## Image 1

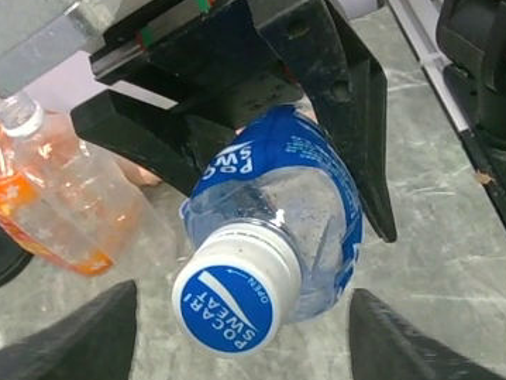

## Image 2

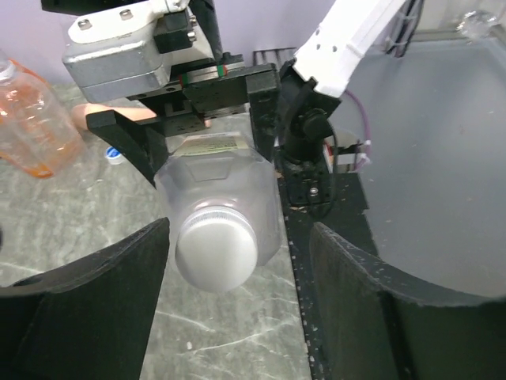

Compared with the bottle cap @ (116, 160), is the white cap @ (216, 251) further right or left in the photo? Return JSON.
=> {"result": "right"}
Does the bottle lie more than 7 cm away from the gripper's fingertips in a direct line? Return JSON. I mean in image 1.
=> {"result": false}
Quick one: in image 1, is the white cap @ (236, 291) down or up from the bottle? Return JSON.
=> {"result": "down"}
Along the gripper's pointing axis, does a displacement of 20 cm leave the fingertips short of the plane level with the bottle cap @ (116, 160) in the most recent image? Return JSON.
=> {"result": true}
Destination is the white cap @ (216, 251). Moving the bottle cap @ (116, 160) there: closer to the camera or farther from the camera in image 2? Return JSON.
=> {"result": "closer"}
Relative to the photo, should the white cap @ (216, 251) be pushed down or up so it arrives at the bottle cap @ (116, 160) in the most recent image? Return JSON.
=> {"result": "up"}
